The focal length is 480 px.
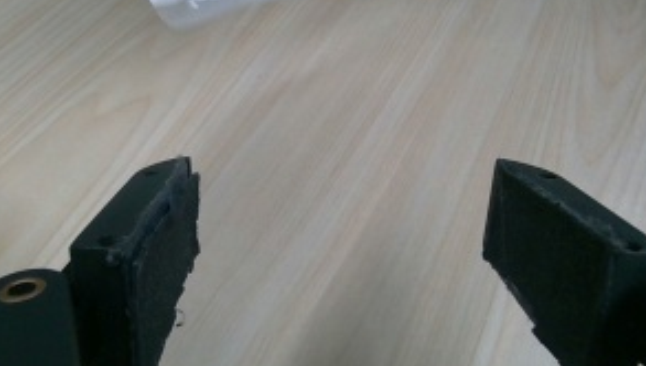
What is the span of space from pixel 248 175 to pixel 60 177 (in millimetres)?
72

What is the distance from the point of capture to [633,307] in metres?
0.071

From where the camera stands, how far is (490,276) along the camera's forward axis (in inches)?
6.44

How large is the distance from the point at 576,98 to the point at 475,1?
68 mm

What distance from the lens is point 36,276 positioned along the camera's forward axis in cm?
6.6

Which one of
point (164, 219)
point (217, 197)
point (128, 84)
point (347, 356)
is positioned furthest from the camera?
point (128, 84)

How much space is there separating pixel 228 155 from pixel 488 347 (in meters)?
0.112

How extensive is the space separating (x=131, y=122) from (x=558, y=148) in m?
0.170

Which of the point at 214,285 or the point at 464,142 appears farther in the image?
the point at 464,142

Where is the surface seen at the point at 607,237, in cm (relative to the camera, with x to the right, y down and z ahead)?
(4.1, 0.8, 7.2)

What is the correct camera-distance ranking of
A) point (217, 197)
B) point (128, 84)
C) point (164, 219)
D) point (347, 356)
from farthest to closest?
1. point (128, 84)
2. point (217, 197)
3. point (347, 356)
4. point (164, 219)

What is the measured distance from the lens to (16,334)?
56mm

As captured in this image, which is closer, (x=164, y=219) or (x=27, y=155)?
(x=164, y=219)

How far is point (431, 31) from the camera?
0.220 metres

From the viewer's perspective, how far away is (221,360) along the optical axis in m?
0.148

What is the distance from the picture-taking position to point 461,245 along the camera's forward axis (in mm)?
169

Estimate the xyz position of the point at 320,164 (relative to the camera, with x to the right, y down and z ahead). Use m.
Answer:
(-0.001, -0.007, 0.184)

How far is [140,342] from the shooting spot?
0.069 meters

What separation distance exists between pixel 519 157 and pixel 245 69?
0.118 m

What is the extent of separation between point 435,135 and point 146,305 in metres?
0.144

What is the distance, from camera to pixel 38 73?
8.01 inches

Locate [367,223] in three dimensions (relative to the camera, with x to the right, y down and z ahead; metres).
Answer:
(0.015, 0.014, 0.172)
